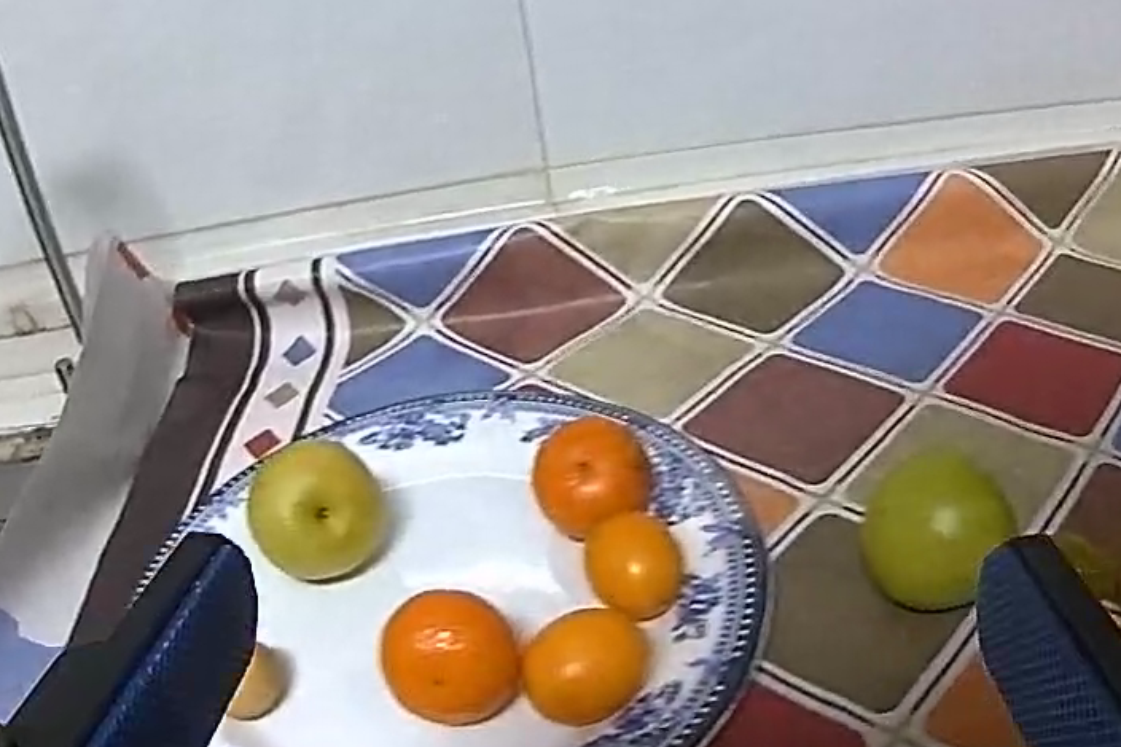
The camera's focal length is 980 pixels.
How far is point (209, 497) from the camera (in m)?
0.36
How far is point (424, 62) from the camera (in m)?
0.45
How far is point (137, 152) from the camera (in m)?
0.46
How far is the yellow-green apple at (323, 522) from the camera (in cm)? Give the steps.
Real size ≈ 4.9 cm
Opposite edges: (285, 446), (350, 576)
Size in the image = √((350 - 285)² + (576 - 446)²) = 145 px
Distance = focal length × real size / size in the image = 980 × 4.9 / 145 = 33.1 cm
